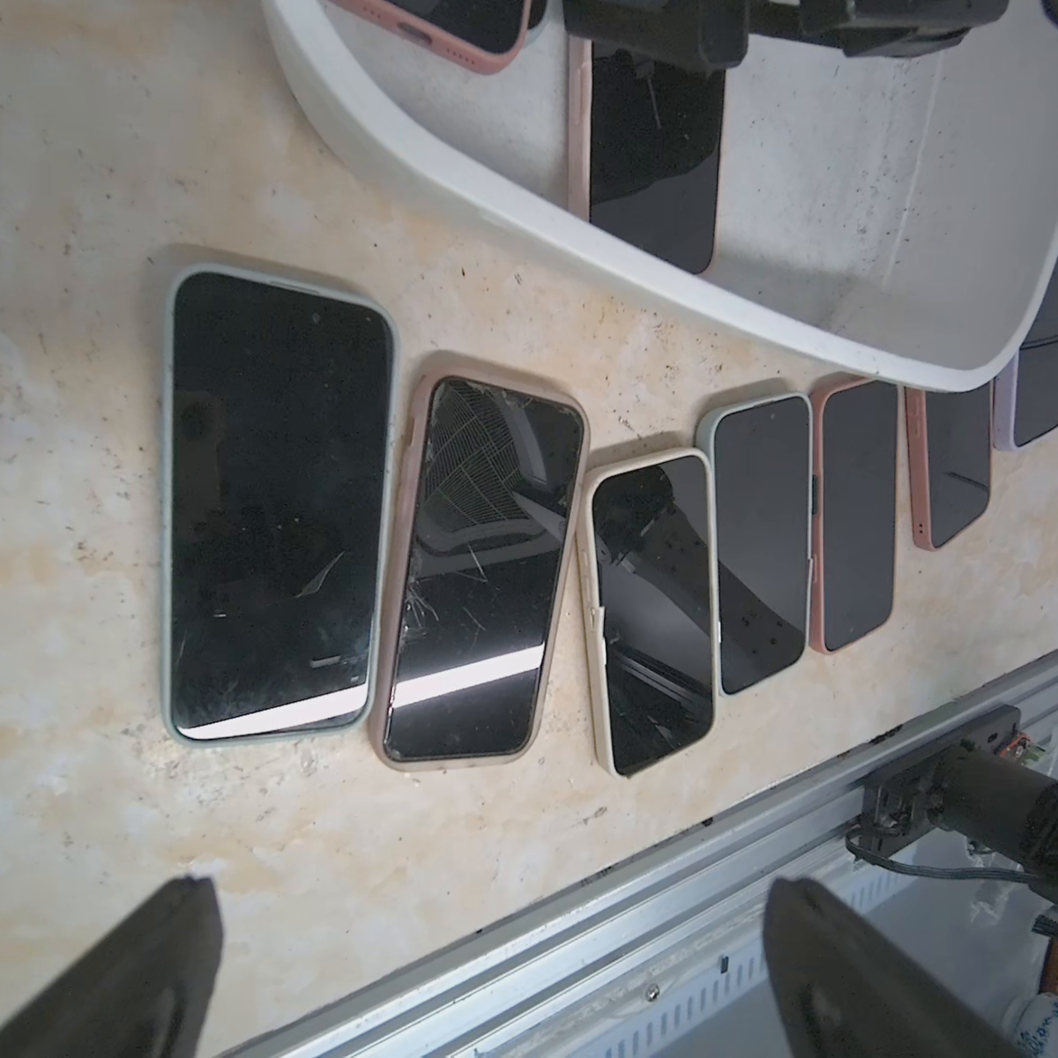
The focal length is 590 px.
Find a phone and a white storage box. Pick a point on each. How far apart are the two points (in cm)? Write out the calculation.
Phone: at (279, 350), depth ≈ 19.7 cm
White storage box: at (903, 170), depth ≈ 30.5 cm
Difference in the image plane ≈ 31.1 cm
Depth difference = 30.5 - 19.7 = 10.8 cm
Distance = √(difference in the image plane² + depth difference²) = √(31.1² + 10.8²) = 32.9 cm
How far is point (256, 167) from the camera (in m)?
0.189
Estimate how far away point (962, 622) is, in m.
0.444
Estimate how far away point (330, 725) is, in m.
0.230
